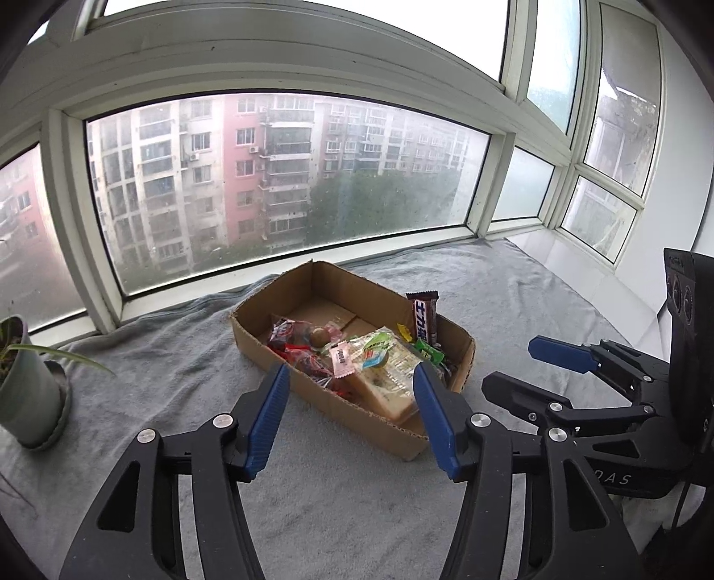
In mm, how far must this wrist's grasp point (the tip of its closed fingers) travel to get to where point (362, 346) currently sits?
185

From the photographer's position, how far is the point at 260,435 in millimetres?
76

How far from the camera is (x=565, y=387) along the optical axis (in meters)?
0.321

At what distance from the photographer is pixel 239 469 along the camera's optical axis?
61 millimetres

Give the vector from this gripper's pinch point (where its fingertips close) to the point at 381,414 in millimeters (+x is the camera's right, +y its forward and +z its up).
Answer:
(30, 123, -82)

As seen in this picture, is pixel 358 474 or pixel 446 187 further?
pixel 446 187

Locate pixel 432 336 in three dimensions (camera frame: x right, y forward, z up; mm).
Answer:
(101, 331, -49)

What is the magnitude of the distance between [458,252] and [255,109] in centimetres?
54.1

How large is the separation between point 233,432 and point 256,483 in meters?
0.196

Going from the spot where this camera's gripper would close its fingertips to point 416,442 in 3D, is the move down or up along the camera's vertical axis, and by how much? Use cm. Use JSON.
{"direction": "down", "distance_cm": 9.2}

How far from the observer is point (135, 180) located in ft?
0.838

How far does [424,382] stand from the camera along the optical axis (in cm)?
10.4

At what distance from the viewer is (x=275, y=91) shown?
0.285 metres

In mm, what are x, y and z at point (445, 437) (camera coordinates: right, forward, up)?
(29, 74, -44)

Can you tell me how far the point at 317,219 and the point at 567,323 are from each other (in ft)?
1.865

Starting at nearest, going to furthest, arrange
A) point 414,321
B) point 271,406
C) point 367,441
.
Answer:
point 271,406 → point 367,441 → point 414,321

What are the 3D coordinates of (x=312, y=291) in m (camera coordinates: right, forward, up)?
(-0.061, 0.425, 0.008)

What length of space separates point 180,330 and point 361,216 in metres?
0.381

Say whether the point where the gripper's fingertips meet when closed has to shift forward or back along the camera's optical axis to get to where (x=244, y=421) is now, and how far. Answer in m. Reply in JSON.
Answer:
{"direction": "back", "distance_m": 0.053}

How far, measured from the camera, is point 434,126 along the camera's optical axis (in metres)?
0.469

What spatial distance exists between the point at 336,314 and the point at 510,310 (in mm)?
340

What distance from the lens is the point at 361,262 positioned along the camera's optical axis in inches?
20.79

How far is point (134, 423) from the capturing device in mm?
213

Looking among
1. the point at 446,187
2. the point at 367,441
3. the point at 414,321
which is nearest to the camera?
the point at 367,441

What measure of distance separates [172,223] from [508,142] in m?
0.762

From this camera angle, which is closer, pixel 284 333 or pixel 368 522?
pixel 368 522

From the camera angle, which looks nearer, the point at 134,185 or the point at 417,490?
the point at 417,490
